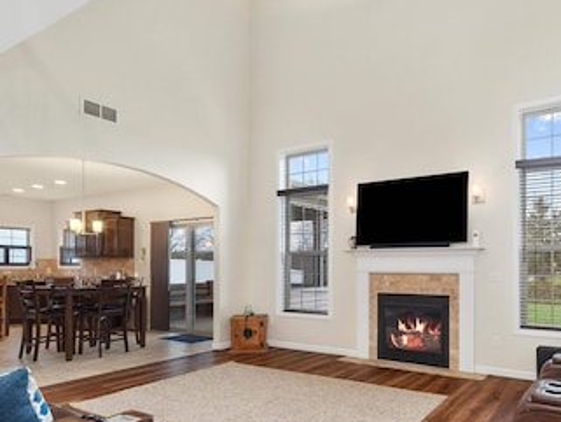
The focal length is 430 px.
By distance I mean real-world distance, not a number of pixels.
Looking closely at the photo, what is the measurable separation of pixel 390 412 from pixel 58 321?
16.6 feet

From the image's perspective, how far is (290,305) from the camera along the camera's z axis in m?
6.57

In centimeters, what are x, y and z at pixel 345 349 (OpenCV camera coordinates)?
(92, 193, 569)

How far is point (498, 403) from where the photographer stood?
3358mm

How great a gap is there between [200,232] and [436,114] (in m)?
5.05

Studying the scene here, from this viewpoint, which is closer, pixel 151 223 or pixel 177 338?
pixel 177 338

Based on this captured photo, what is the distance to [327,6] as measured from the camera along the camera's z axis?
262 inches

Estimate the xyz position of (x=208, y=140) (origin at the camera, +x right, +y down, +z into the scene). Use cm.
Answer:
(-94, -95, 682)

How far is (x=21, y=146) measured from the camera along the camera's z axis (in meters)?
5.13

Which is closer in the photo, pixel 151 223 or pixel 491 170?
pixel 491 170

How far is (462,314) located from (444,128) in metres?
2.27

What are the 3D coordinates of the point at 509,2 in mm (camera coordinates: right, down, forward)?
(2669, -2366, 4908)

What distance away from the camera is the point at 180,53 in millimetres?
6701

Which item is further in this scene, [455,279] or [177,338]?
[177,338]

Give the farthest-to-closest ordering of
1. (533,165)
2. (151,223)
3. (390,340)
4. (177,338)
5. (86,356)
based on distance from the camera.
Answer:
(151,223) > (177,338) > (86,356) > (390,340) > (533,165)

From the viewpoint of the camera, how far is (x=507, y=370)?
13.9ft

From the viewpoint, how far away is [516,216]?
14.5ft

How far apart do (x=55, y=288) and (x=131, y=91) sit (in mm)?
2799

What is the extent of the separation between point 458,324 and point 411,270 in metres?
0.89

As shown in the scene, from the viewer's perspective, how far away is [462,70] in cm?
514

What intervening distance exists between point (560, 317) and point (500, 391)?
1131mm

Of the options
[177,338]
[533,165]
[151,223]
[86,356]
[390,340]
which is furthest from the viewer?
[151,223]

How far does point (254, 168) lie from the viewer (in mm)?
7278
